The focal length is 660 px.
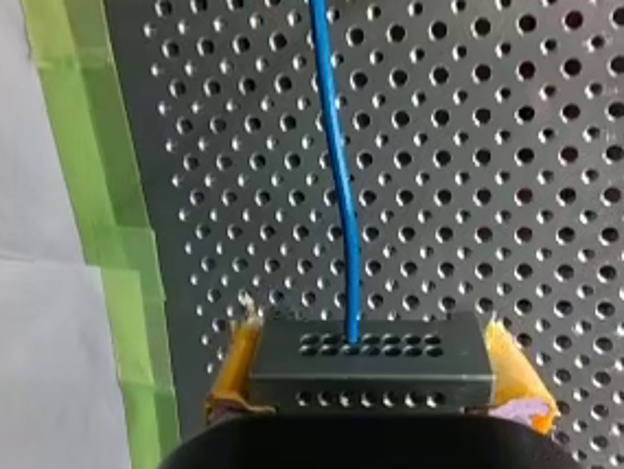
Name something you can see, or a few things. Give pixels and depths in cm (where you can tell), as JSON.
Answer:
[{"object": "perforated table", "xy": [605, 134], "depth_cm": 30.0}, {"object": "dark connector", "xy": [371, 349]}]

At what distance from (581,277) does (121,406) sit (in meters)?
0.31

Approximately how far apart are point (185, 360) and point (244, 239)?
0.10 metres

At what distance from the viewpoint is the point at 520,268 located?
33.8 cm

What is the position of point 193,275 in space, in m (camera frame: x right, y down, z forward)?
(-0.070, 0.024, 0.400)

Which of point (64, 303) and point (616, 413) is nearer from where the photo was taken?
point (616, 413)

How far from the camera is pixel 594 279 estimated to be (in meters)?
0.32

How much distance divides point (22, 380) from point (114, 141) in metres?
0.21

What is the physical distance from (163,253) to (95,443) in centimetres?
17.1

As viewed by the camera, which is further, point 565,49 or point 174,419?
point 174,419

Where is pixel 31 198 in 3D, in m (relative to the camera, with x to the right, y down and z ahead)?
(-0.170, -0.022, 0.417)

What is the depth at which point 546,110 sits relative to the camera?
0.30 meters

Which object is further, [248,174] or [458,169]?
[248,174]

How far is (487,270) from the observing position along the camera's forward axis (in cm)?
34.4

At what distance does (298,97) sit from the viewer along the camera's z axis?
0.34 m

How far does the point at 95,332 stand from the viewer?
440mm

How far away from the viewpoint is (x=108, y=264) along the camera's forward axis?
41.6 cm

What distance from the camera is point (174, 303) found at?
411mm
